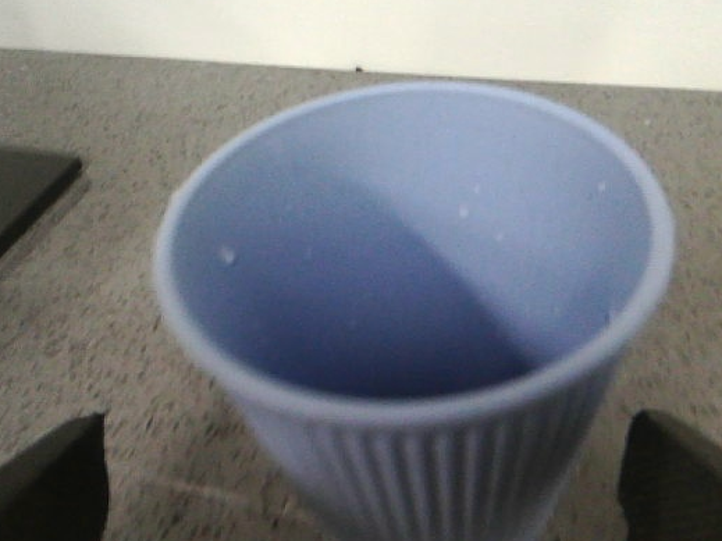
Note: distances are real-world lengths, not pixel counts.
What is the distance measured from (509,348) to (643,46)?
0.208m

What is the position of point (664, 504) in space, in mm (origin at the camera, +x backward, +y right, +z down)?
(-102, 46, 35)

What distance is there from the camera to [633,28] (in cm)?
30.2

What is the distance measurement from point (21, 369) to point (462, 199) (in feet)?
0.574

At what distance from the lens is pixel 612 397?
0.674 feet

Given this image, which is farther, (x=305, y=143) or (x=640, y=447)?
(x=305, y=143)

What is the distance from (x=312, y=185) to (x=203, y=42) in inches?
10.86

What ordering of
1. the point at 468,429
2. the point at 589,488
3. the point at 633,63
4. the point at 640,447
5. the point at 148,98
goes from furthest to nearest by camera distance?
the point at 148,98 → the point at 633,63 → the point at 589,488 → the point at 640,447 → the point at 468,429

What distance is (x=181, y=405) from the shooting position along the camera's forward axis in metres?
0.222

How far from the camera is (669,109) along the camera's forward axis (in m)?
0.305

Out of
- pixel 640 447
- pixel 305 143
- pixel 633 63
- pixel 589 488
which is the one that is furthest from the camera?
pixel 633 63

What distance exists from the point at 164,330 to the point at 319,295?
11.0cm

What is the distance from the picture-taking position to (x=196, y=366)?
0.233 meters

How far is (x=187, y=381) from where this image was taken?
0.229m

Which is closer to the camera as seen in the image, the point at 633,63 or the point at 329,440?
the point at 329,440

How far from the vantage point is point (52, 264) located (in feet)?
0.920

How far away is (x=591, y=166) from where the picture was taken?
12.3 cm

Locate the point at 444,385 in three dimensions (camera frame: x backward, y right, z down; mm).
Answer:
(-184, 23, 31)

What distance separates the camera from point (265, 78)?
370mm

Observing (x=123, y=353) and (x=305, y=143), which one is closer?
(x=305, y=143)

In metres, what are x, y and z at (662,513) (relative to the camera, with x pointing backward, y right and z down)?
(-0.103, 0.046, 0.037)

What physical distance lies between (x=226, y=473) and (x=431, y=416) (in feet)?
0.439

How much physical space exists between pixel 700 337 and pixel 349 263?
0.128 m
